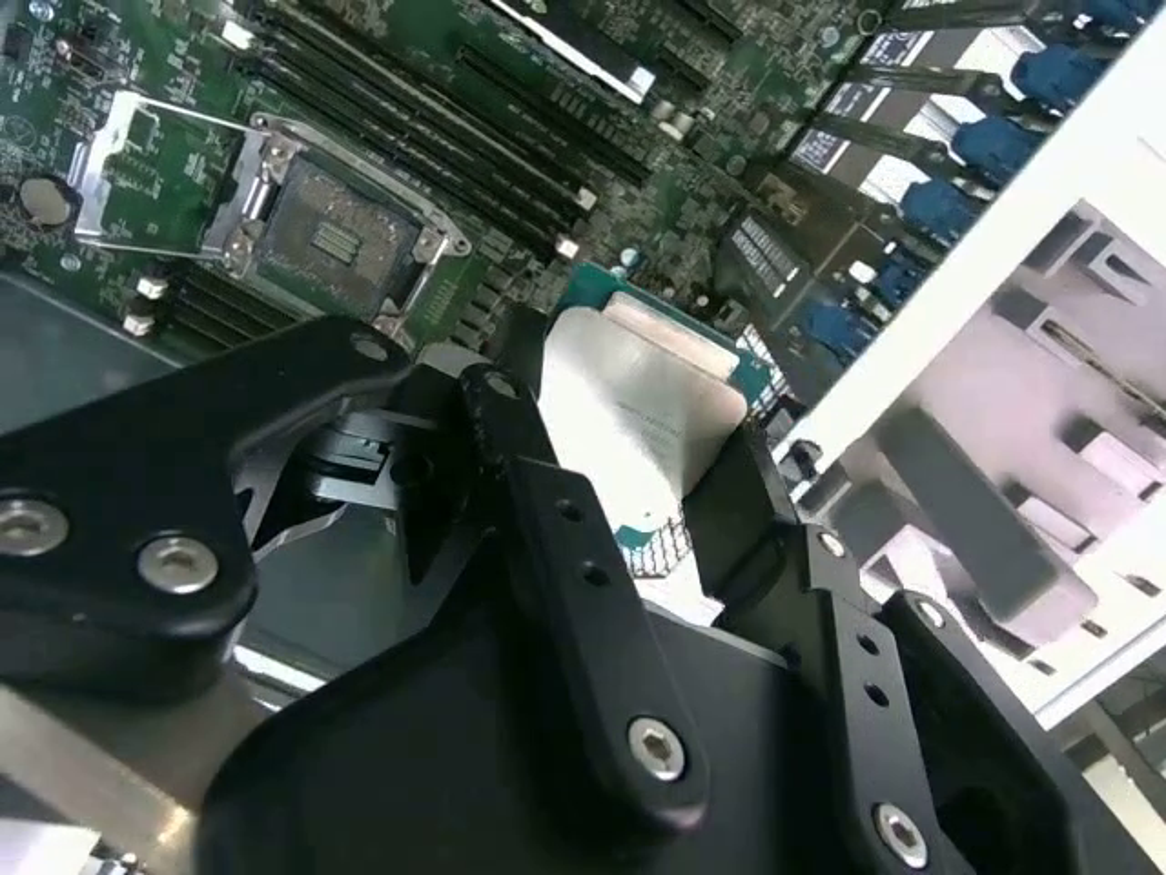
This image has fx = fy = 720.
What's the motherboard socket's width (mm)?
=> Approximately 75 mm.
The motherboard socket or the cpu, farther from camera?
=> The motherboard socket.
